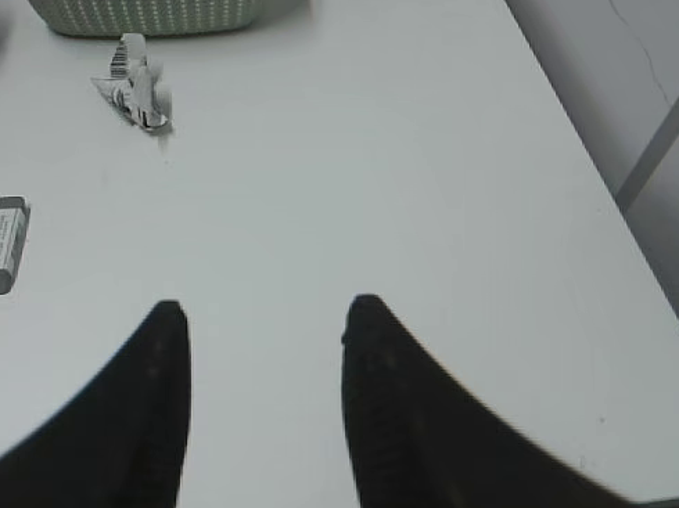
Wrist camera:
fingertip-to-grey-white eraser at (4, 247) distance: 30.2 centimeters
